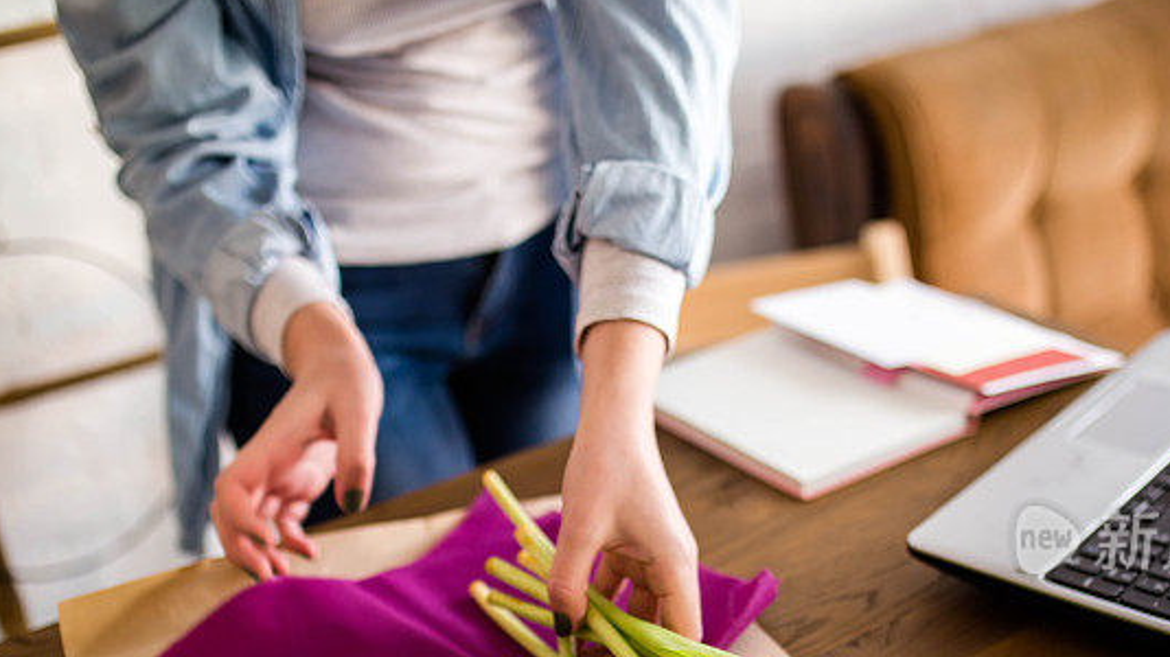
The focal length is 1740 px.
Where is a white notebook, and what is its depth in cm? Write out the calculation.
Pixel: (805, 412)
Edges: (656, 395), (969, 430)
Apparent span = √((969 − 656)² + (430 − 395)²) = 315 px
True span ≈ 25.9 cm
Distance from the camera = focal length × true span / apparent span = 1740 × 25.9 / 315 = 143.1 cm
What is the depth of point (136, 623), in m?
1.234
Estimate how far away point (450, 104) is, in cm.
146.5
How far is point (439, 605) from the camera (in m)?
1.216
